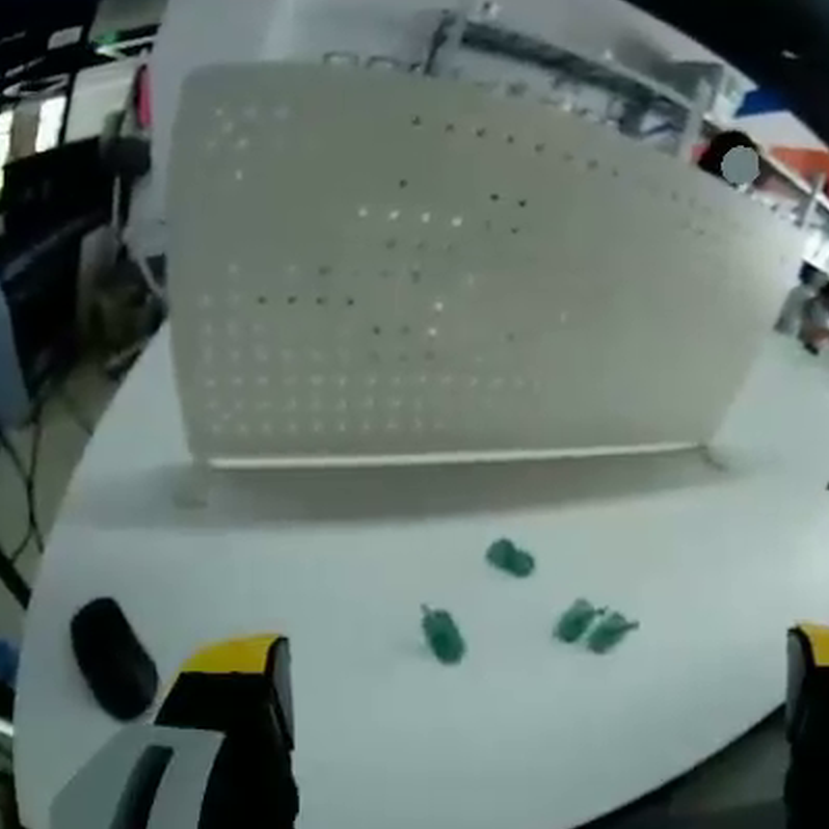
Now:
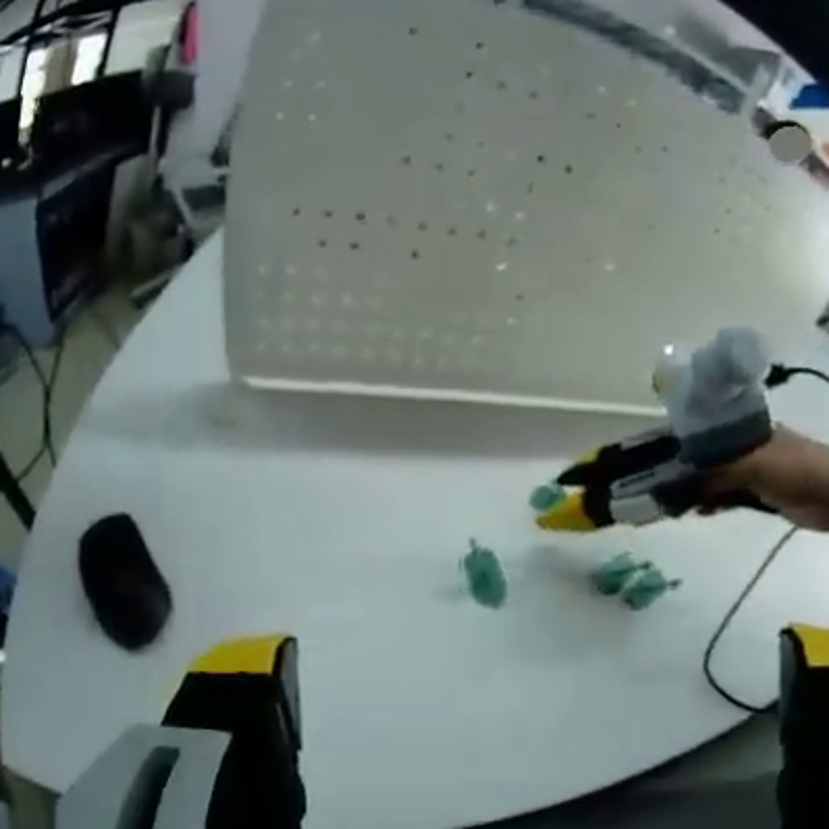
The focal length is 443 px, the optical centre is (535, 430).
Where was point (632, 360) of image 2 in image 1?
[593, 402]
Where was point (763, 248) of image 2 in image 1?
[706, 277]
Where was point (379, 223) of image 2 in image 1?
[323, 300]
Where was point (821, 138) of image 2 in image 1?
[769, 142]
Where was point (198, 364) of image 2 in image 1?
[164, 447]
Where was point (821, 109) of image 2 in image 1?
[767, 113]
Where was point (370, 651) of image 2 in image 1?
[347, 714]
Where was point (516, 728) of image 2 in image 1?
[490, 776]
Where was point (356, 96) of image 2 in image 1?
[281, 179]
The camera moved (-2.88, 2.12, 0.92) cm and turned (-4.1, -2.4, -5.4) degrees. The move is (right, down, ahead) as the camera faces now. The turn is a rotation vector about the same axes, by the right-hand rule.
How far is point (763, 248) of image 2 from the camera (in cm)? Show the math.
Same point in image 1: (706, 277)
Lens distortion: too large to triangulate
Depth ~ 42.8 cm
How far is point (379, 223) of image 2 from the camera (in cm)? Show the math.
Same point in image 1: (323, 300)
Lens distortion: too large to triangulate
Depth ~ 30.7 cm
